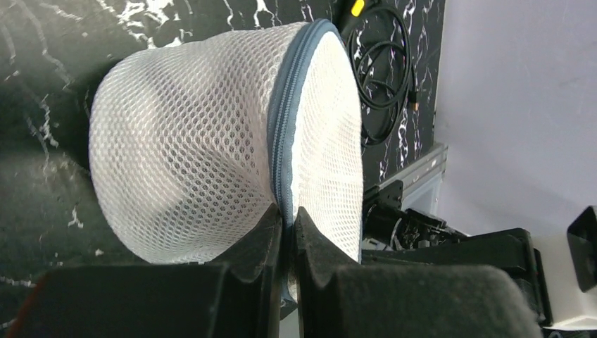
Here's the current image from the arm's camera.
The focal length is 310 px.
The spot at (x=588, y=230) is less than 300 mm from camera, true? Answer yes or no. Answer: Yes.
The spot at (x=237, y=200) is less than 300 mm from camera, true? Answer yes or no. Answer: Yes.
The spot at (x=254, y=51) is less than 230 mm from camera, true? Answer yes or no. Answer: Yes.
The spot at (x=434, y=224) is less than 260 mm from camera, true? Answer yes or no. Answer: No.
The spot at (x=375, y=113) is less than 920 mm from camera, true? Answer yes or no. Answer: Yes.
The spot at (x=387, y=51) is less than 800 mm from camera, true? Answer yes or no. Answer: Yes.
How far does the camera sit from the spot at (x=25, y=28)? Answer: 184 mm from the camera.
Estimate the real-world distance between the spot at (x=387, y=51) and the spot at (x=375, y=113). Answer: approx 90 mm
